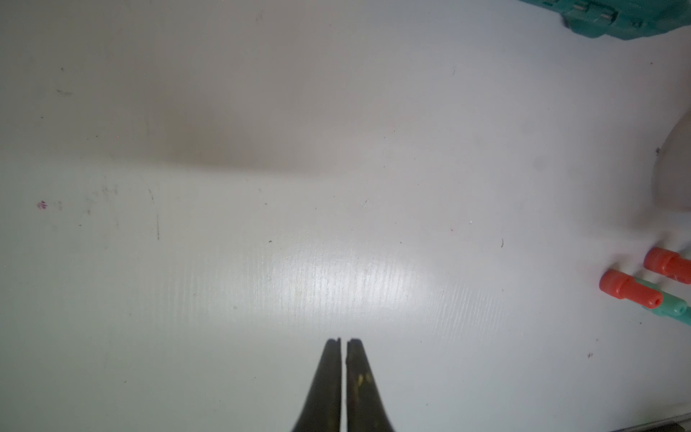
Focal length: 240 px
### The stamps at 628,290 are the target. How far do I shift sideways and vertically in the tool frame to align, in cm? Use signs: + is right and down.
[+30.4, +9.5]

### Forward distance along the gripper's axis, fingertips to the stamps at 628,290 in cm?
13.3

